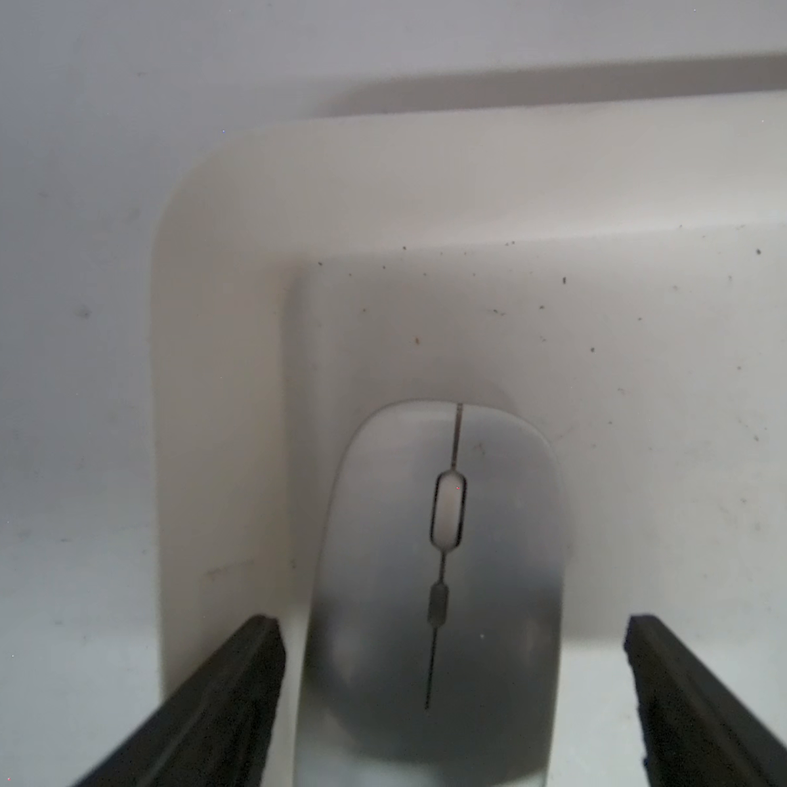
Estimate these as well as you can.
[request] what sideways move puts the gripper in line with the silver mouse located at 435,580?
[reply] Left by 0.5 cm.
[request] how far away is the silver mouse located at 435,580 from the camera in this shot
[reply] 9.8 cm.
